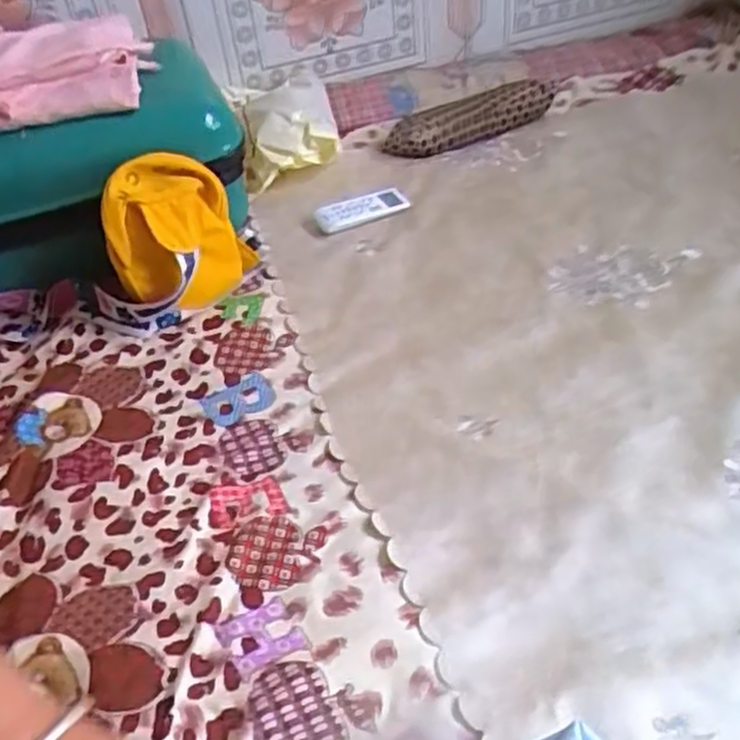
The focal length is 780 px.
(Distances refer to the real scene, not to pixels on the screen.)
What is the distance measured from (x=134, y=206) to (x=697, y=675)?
70.2 cm

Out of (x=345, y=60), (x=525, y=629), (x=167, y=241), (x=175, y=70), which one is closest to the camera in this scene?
(x=525, y=629)

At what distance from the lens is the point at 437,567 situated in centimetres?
65.8

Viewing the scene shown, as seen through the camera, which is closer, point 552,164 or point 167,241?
point 167,241

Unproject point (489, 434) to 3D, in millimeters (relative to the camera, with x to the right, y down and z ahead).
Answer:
(120, 64, 784)

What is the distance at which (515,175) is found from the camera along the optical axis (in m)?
1.140

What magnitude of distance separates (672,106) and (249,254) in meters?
0.739

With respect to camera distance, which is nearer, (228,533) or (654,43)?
(228,533)

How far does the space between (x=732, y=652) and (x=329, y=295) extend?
23.09 inches

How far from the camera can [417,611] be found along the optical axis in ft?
2.075

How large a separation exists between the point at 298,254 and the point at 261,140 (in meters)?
0.195

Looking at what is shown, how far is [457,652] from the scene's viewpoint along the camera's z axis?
603 millimetres

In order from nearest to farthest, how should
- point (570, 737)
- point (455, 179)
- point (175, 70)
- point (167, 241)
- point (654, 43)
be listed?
point (570, 737) → point (167, 241) → point (175, 70) → point (455, 179) → point (654, 43)

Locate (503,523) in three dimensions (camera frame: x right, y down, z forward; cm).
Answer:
(11.9, 13.6, 69.3)

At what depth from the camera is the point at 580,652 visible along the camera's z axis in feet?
1.954

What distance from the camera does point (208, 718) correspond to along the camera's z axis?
0.587 m

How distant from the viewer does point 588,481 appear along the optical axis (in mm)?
715

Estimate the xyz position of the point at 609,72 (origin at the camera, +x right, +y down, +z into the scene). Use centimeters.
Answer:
(43.0, -53.6, 140.5)

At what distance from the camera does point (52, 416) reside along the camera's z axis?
838mm

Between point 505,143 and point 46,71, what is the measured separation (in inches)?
26.30

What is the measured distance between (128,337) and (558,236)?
55.9cm

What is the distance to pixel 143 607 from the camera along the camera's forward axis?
653mm

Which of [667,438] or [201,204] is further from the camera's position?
[201,204]
